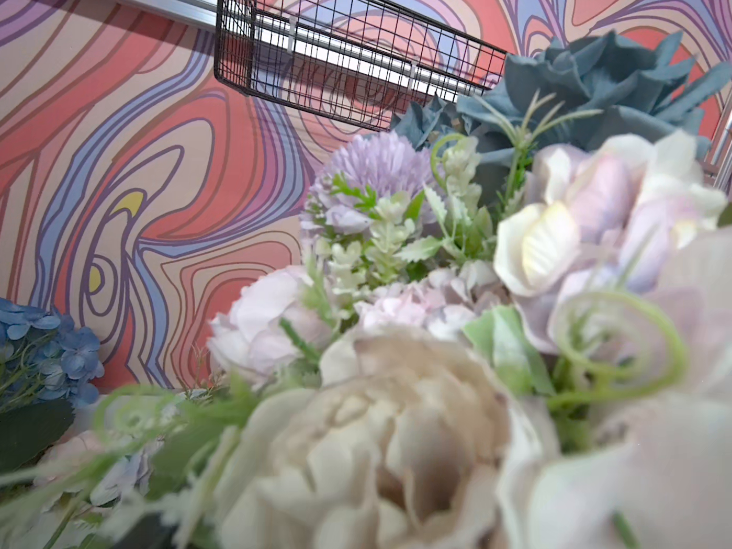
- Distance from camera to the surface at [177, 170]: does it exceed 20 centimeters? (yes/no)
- Yes.
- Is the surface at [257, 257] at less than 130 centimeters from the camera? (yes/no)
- Yes.
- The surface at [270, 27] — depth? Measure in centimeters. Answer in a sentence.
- Measured from the camera, the surface at [270, 27] is 41.0 centimeters away.
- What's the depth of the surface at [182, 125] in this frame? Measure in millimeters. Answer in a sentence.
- The distance from the camera to the surface at [182, 125] is 472 millimeters.
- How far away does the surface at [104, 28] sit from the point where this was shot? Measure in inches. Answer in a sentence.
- Seen from the camera, the surface at [104, 28] lies at a depth of 17.0 inches.
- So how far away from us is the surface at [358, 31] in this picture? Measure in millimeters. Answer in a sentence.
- From the viewpoint of this photo, the surface at [358, 31] is 465 millimeters away.
